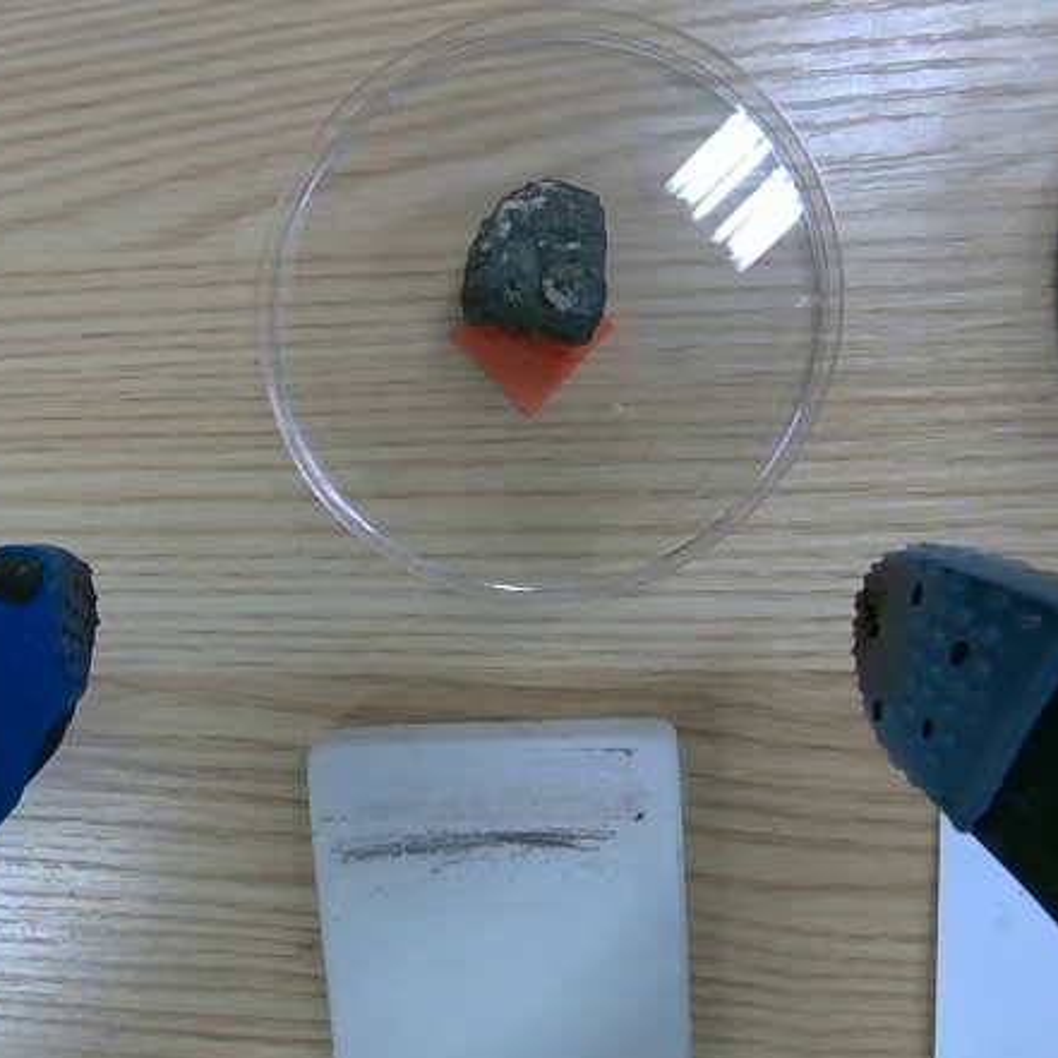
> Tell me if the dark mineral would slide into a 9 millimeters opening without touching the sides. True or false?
False.
